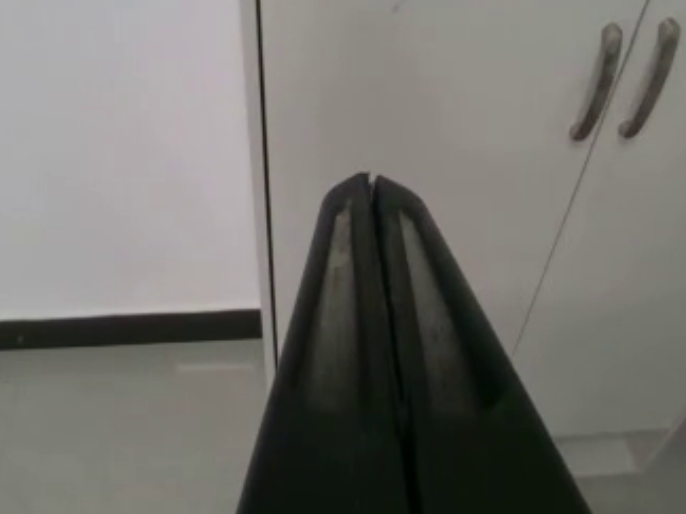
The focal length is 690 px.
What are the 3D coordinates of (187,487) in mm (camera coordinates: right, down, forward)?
(-202, 297, 901)

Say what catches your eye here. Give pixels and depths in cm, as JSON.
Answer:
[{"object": "cabinet", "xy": [445, 115], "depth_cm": 45.4}, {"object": "handles", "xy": [653, 79], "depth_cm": 44.8}]

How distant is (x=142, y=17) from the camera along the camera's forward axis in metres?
0.658

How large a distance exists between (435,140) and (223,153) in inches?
14.89

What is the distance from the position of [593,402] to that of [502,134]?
431mm

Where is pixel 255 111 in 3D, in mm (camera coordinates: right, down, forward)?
(-54, -90, 422)

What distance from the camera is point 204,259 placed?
915mm

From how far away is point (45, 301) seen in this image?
3.101 feet

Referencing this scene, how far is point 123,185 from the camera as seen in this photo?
80.7 cm

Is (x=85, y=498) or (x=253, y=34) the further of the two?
(x=85, y=498)

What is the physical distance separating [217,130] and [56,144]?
0.180 m

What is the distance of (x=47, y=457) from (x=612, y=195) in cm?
77.3

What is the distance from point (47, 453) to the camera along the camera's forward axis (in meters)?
0.916

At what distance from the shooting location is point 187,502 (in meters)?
0.890

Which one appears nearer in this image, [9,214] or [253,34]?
[253,34]

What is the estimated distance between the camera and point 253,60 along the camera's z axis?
39.4cm

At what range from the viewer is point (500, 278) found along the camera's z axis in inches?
23.46

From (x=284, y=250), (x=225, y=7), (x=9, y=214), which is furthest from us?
(x=9, y=214)
